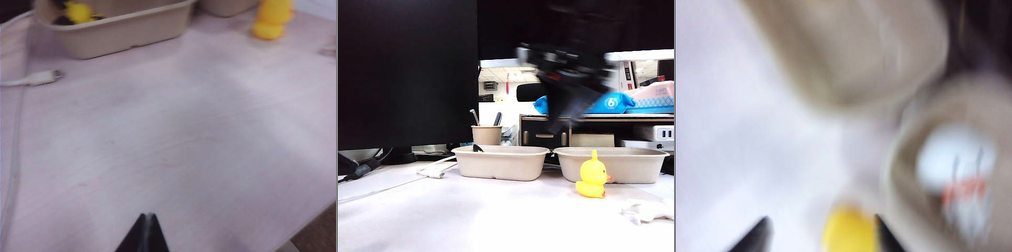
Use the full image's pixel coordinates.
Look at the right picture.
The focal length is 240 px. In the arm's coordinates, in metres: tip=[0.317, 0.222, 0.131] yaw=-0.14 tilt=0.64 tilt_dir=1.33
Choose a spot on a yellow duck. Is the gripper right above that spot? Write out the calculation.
Yellow duck: at (846, 231)
Going straight down, the gripper lands at: (828, 181)
Error right in the image ≈ 0.015 m
Error up in the image ≈ -0.036 m
Image right, in the arm's axes = (cos(yaw), sin(yaw)) = (cos(-0.14), sin(-0.14)) = (0.990, -0.140)
Image up, in the arm's axes = (-sin(yaw), cos(yaw)) = (0.140, 0.990)
Move = error right * image right + error up * image up = 0.015 * (0.990, -0.140) + (-0.036) * (0.140, 0.990) = (0.010, -0.038) m
Target = tip + move = (0.317, 0.222) + (0.010, -0.038) = (0.327, 0.184) m
Distance to move = sqrt(0.010^2 + (-0.038)^2) = 0.039 m
Lined up (within 0.02 m)? 0.039 >= 0.02, so no
